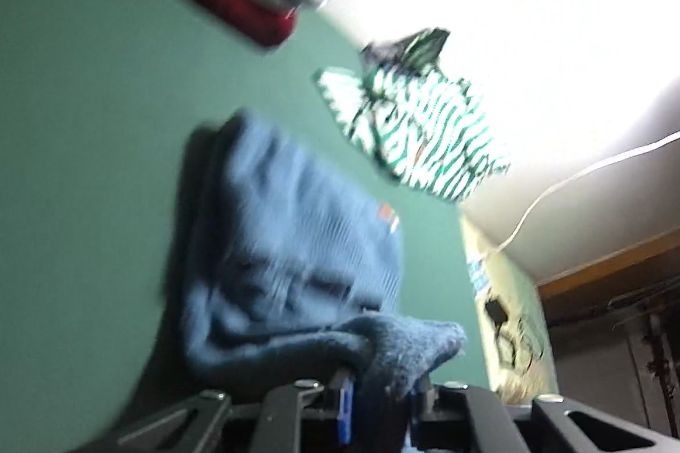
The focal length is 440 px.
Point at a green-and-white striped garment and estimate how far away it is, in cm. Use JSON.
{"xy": [425, 128], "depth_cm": 64.3}
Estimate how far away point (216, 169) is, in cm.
30.6
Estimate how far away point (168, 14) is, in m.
0.328
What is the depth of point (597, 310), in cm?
175.7
